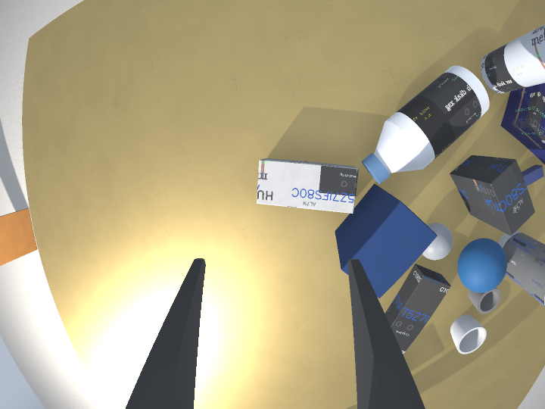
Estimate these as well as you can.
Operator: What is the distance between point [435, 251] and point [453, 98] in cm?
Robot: 15.9
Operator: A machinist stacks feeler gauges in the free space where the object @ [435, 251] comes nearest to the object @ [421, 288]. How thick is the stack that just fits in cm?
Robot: 1.8
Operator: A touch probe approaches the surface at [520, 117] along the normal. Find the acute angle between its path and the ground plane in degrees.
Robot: 0
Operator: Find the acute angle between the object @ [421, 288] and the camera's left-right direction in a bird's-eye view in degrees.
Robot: 69
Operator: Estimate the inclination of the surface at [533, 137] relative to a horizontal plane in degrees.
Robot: 90
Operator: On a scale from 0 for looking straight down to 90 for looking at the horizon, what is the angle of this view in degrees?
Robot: 15
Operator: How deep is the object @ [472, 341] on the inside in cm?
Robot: 3.1
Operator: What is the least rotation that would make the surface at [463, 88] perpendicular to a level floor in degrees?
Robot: 72
